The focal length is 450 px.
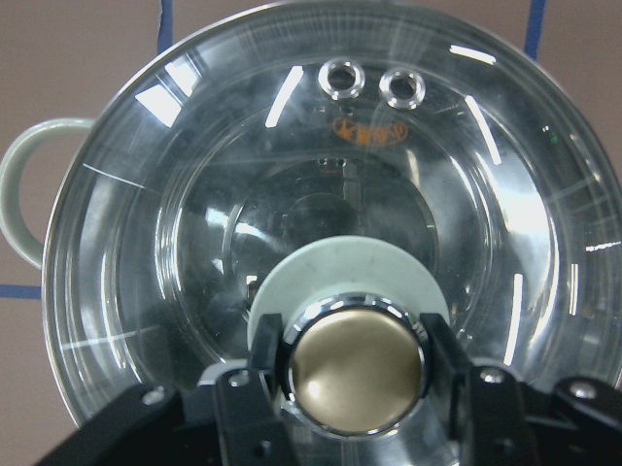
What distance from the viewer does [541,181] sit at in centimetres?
19.4

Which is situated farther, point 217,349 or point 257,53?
point 217,349

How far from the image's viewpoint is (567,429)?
0.103 metres

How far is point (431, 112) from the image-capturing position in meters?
0.200

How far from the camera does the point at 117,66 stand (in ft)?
1.043

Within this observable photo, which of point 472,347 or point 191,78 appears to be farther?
point 472,347

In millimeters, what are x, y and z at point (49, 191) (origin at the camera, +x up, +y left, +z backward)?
(29, 192, -324)

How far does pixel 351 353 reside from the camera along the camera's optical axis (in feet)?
0.438

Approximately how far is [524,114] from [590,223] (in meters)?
0.054

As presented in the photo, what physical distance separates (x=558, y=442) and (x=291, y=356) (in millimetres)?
72

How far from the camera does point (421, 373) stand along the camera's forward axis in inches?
5.25

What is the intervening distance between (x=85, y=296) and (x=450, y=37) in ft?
0.603

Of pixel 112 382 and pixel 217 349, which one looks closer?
pixel 112 382

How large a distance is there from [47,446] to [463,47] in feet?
1.305

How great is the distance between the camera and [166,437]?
104mm

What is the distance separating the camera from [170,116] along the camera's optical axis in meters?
0.191

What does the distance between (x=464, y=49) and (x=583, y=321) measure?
12.7 cm

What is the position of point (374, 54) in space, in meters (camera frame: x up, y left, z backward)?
(0.076, -0.025, -0.191)

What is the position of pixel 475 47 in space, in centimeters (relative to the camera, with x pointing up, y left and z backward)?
(7.5, -6.5, -18.1)

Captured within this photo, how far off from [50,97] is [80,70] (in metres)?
0.029

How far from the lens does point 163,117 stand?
0.190 m

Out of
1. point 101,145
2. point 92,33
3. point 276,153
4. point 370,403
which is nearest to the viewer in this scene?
point 370,403

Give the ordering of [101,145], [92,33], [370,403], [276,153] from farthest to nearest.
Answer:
[92,33] > [276,153] > [101,145] > [370,403]
